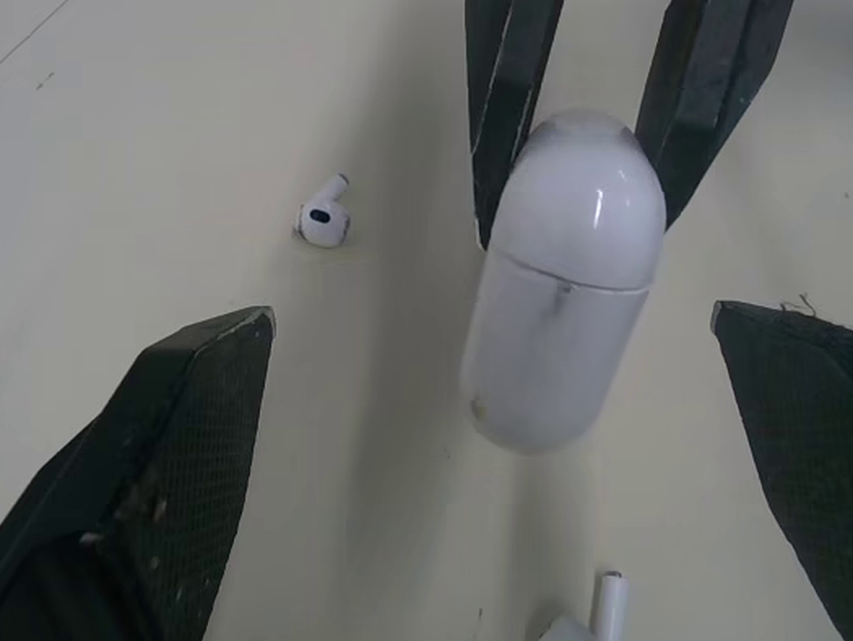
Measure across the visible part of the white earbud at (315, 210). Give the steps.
Physical span ≈ 1.4 cm
Edge pixels: (299, 210), (345, 210)
Span in pixels = 345 − 299 = 46 px
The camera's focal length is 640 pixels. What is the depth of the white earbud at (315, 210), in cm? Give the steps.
Depth = focal length × physical span ÷ span in pixels = 640 × 1.4 ÷ 46 = 19.5 cm
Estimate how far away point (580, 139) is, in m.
0.09
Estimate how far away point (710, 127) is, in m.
0.09
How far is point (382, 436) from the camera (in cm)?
16.4
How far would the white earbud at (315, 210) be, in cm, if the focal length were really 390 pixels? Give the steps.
Depth = focal length × physical span ÷ span in pixels = 390 × 1.4 ÷ 46 = 11.9 cm
